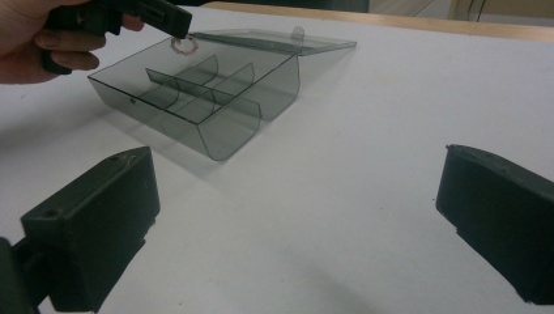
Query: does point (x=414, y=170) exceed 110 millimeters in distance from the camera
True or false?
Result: True.
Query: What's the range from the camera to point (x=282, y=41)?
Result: 399 millimeters.
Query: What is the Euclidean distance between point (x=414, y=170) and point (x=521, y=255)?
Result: 137 millimeters.
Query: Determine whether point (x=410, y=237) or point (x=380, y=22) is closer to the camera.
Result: Point (x=410, y=237).
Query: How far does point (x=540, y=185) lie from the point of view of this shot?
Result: 62 millimeters.
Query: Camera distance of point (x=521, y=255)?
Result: 65 millimeters.
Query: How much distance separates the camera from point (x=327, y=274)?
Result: 151 millimeters.
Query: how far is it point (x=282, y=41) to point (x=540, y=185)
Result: 380 millimeters.
